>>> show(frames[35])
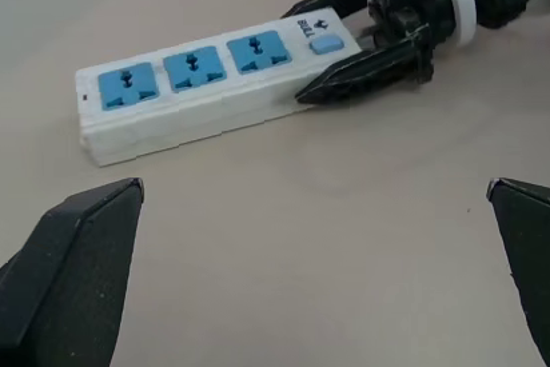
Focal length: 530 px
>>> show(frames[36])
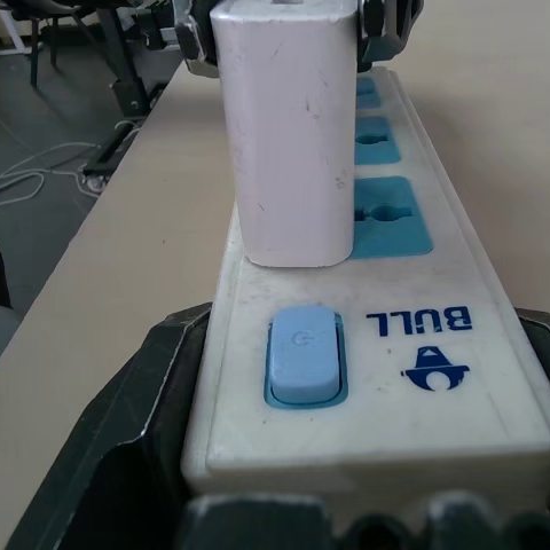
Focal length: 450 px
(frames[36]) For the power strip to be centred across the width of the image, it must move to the left.
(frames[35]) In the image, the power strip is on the left.
